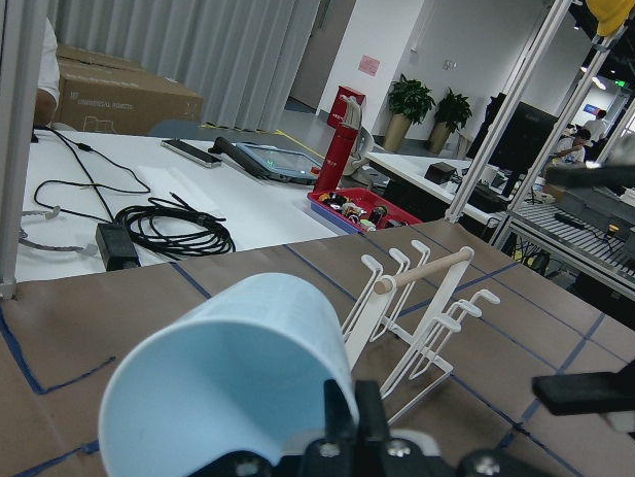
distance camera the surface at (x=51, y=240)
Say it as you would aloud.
seven hundred sixty-eight millimetres
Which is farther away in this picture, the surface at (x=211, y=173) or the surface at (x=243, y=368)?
the surface at (x=211, y=173)
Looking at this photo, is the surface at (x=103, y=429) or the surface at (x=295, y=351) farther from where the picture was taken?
the surface at (x=295, y=351)
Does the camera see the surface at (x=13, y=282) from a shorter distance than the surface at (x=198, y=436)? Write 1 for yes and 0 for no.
0
